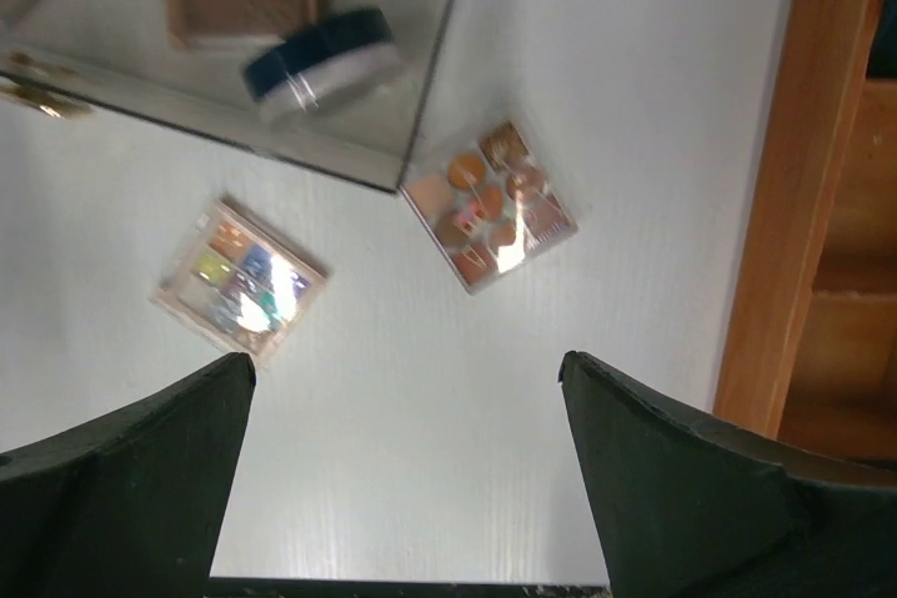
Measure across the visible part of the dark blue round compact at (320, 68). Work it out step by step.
Actual size ≈ 5.9 cm
Edge pixels: (253, 102), (392, 33)
Size in pixels = √((392 - 253)² + (102 - 33)²) = 155 px
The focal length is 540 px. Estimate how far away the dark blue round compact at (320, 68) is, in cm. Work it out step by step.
Distance = focal length · actual size / size in pixels = 540 · 5.9 / 155 = 20.6 cm
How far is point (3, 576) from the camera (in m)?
0.061
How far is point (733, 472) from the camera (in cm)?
7.1
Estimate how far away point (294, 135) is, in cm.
26.9
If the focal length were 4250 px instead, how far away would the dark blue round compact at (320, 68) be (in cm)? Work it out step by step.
Distance = focal length · actual size / size in pixels = 4250 · 5.9 / 155 = 161.8 cm
